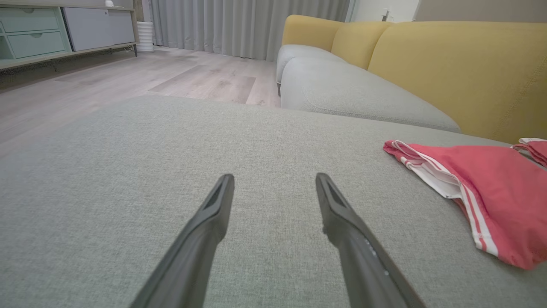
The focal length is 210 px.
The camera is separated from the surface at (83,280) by 13.6 centimetres.
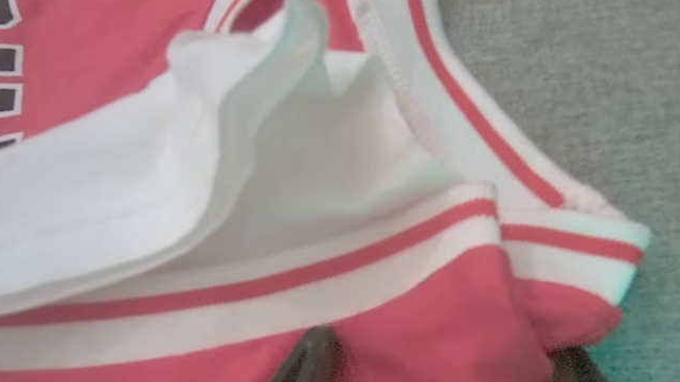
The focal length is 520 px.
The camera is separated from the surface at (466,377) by 8.0 centimetres.
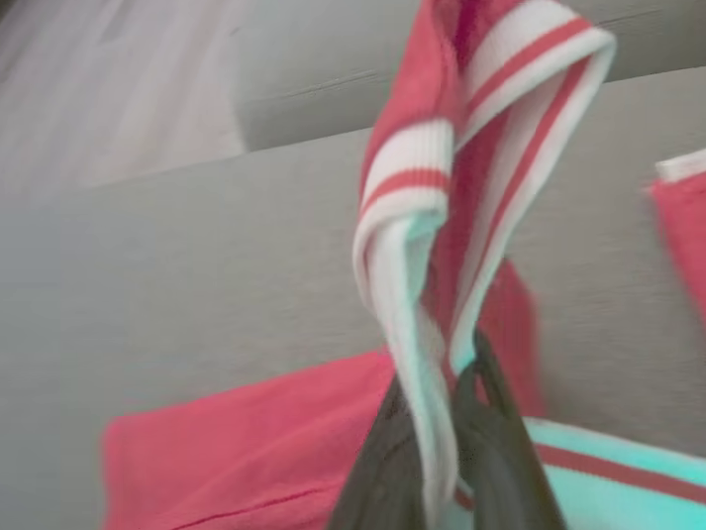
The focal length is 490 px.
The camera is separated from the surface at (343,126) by 53.2 centimetres.
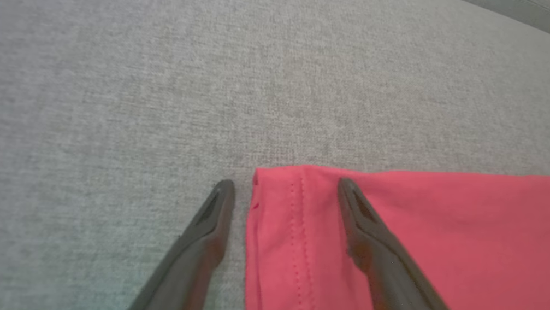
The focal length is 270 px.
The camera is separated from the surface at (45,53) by 10.5 centimetres.
